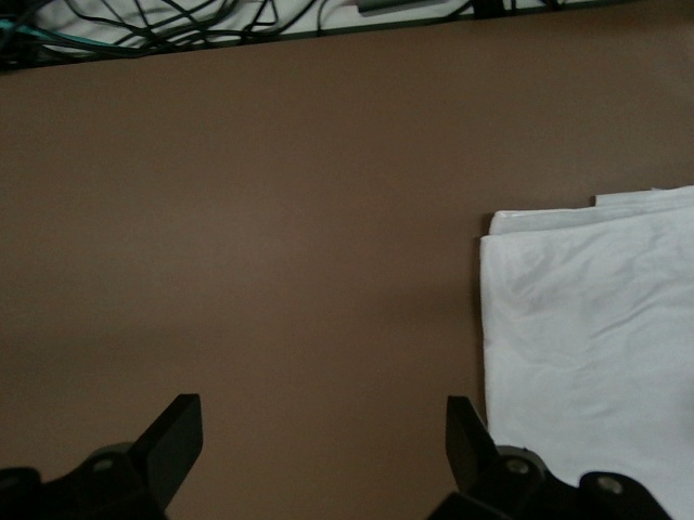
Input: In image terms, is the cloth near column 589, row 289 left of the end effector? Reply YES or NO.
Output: NO
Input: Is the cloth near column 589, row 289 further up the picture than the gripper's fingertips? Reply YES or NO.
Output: YES
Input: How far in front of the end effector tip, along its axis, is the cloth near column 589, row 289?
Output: 29.6 cm
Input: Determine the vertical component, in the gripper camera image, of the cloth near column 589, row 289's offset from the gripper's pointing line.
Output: Up: 0.9 cm
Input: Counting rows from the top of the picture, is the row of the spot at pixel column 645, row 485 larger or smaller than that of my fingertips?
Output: Larger
